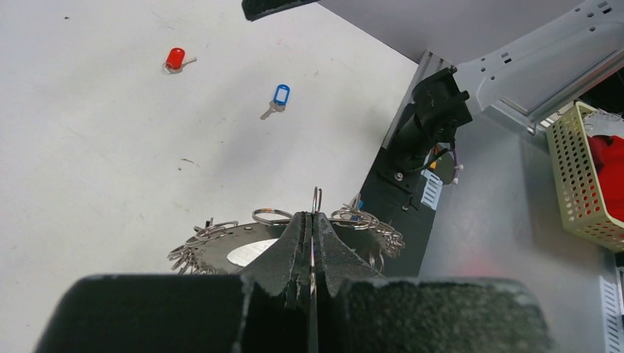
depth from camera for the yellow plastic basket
56.0 cm

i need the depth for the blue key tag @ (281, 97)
53.0 cm

